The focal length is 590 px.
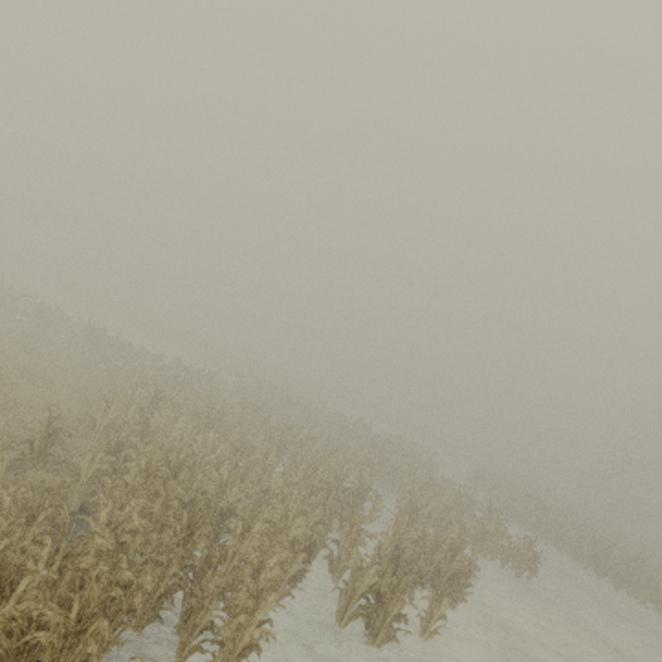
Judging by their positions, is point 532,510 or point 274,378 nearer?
point 532,510

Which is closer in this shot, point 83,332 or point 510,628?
point 510,628

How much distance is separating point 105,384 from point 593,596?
22052mm

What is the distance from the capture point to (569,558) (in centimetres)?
3087

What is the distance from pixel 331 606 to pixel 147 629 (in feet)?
16.1

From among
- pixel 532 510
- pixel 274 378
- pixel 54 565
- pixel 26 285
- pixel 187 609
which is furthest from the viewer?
pixel 26 285

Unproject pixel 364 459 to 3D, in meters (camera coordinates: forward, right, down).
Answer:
(27.52, 1.65, 6.25)

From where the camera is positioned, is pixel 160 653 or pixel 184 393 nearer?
pixel 160 653

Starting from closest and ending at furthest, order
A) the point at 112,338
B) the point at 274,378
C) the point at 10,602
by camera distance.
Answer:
the point at 10,602 → the point at 112,338 → the point at 274,378

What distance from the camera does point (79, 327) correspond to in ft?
107

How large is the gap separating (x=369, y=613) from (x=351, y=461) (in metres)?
11.8

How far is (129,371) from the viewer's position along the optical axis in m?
23.7

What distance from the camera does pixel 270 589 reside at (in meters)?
8.73

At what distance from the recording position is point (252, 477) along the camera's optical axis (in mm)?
14321

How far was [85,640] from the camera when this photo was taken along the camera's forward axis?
6.14 m

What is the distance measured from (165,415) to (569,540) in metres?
25.5

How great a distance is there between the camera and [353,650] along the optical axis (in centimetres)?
1110

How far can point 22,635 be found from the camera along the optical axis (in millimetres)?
6115

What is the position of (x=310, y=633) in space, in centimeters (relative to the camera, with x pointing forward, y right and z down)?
(1107, -36, 593)

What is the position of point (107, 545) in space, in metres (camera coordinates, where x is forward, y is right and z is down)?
(7.18, -2.70, 2.66)

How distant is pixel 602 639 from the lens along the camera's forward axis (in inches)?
722

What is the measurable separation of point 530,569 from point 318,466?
10021 millimetres
